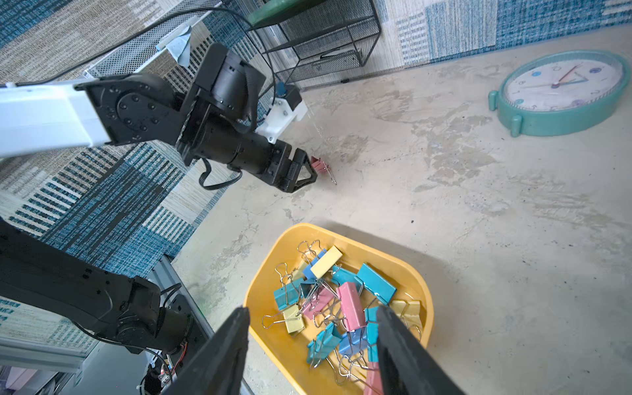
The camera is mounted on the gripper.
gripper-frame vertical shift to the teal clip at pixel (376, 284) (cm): down: 14
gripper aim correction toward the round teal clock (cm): right: 34; up: 7
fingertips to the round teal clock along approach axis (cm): 27
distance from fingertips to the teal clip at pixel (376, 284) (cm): 23
